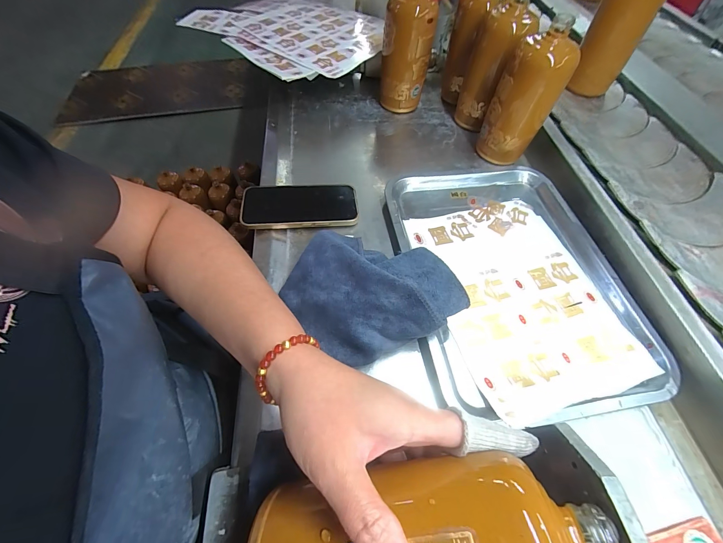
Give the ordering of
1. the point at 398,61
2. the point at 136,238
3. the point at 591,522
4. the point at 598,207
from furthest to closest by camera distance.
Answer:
1. the point at 398,61
2. the point at 598,207
3. the point at 136,238
4. the point at 591,522

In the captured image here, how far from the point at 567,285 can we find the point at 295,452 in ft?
1.260

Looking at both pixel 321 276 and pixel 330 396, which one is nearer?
pixel 330 396

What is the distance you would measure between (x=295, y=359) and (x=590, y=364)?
1.081 ft

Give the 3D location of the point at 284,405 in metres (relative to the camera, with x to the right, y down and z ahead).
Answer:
(-0.045, 0.079, 0.178)

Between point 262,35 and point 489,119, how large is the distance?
44.4cm

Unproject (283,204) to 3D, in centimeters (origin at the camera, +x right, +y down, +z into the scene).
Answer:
(-11.2, -9.6, 43.8)

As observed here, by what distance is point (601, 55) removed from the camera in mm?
556

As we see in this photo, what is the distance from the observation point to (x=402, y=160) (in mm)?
513

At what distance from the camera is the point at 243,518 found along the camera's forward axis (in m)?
0.241

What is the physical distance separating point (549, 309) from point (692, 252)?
208mm

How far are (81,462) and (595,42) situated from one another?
0.849 metres

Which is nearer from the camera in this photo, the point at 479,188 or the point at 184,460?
the point at 184,460

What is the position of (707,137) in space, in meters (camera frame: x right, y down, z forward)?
(0.578, -0.223, 0.507)

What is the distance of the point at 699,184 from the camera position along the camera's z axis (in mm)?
457

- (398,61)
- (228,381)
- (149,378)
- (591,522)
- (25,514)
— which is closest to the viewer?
(25,514)

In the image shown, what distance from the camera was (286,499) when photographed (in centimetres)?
19.1

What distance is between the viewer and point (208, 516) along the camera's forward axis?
9.42 inches

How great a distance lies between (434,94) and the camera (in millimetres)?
656

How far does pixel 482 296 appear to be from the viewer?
0.375m

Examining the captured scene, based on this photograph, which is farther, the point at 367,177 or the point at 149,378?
the point at 367,177

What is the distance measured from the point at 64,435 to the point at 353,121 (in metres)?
0.582

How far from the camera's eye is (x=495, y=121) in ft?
1.550
